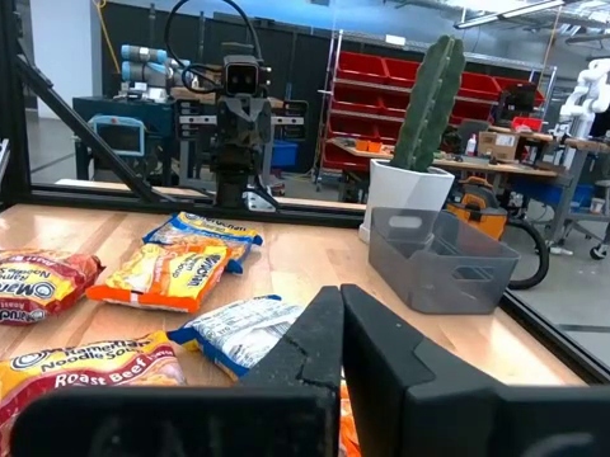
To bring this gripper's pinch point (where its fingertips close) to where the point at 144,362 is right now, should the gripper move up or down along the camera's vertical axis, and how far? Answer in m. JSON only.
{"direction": "down", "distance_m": 0.078}

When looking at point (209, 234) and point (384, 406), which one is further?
point (209, 234)

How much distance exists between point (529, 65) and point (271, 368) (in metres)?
5.623

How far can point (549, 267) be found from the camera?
3.199 meters

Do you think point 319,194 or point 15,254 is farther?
point 319,194

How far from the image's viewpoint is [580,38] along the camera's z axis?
15.640ft

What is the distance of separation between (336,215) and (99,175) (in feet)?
7.734

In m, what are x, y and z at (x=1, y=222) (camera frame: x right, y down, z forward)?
(-0.452, -0.009, 0.598)

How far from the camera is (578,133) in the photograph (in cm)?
310.0

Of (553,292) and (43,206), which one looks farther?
(553,292)

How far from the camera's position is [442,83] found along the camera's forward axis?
638 millimetres

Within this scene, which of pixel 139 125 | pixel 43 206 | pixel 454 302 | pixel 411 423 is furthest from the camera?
pixel 139 125

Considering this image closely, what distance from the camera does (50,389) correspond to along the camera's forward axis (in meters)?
0.255

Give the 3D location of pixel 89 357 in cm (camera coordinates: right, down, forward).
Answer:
(-15.4, 9.2, 28.8)

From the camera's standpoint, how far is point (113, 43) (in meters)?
4.189

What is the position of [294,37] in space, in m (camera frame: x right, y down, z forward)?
(-0.117, -2.028, 4.361)

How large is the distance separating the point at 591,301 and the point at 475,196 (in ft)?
3.262

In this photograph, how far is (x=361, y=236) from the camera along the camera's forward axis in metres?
0.729

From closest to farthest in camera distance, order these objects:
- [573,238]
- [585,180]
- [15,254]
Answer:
[15,254] → [585,180] → [573,238]

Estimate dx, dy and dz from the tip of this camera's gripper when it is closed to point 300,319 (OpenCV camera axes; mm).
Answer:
(-9, -1, -27)

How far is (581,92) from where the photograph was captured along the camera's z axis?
3099 millimetres

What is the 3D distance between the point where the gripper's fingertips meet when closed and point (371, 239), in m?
0.528

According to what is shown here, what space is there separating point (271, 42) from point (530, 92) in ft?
8.649

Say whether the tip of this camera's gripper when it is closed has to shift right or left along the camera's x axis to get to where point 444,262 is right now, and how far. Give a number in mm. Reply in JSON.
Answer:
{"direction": "right", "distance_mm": 152}

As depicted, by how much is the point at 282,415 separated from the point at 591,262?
13.689 feet

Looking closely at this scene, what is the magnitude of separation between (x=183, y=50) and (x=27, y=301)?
458.5cm

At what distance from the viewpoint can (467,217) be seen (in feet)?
9.729
